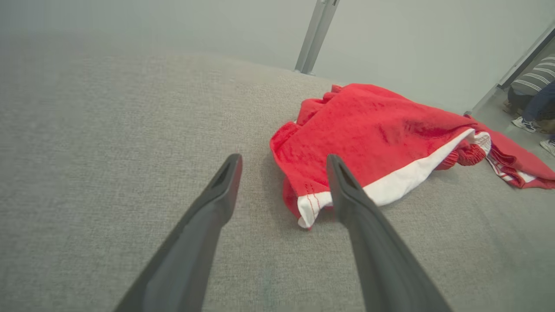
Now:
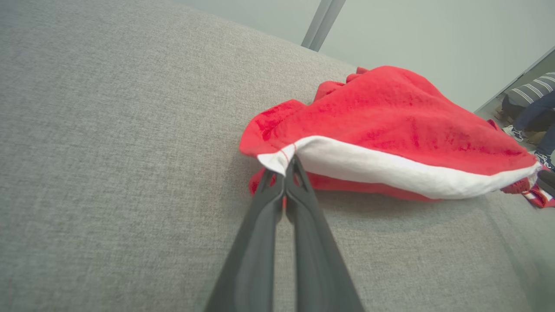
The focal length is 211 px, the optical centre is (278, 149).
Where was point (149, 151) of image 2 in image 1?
[180, 160]
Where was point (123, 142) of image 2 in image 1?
[163, 156]
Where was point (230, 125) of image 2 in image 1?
[233, 140]
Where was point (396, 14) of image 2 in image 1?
[379, 29]
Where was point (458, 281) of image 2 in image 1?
[420, 244]
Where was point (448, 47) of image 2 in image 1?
[433, 51]
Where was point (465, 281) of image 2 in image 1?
[426, 245]
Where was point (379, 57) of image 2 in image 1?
[369, 68]
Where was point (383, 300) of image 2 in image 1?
[351, 254]
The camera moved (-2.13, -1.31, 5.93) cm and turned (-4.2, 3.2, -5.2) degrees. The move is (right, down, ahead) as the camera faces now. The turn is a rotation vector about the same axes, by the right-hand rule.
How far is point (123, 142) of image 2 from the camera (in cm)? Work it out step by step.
Same point in image 1: (163, 156)
Lens distortion: small
Without the rotation = (163, 156) rotated by (4.2, -3.2, 5.2) degrees = (148, 129)
Shift in x = 148 - 123 = 25 px
Pixels from centre = 148 - 278 = -130 px
Depth = (focal length · move right - pixels from centre · move ahead) / shift = (211 · (-2.13) - (-130) · 5.93) / 25 = (-449.43 - (-770.9)) / 25 = 321.47 / 25 = 12.9 cm
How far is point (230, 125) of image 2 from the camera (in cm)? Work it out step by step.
Same point in image 1: (233, 140)
Lens distortion: small
Without the rotation = (233, 140) rotated by (4.2, -3.2, 5.2) degrees = (222, 120)
Shift in x = 222 - 230 = -8 px, too small to triangulate
Depth by eye ≈ 15.9 cm
